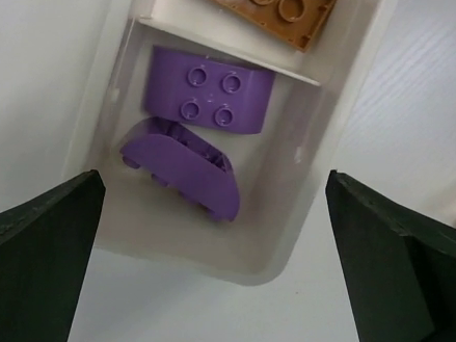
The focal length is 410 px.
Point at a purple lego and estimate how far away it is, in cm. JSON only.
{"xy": [193, 88], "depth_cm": 18.6}
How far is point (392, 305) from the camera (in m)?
0.092
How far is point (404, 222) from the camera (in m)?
0.093
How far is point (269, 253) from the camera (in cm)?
17.7
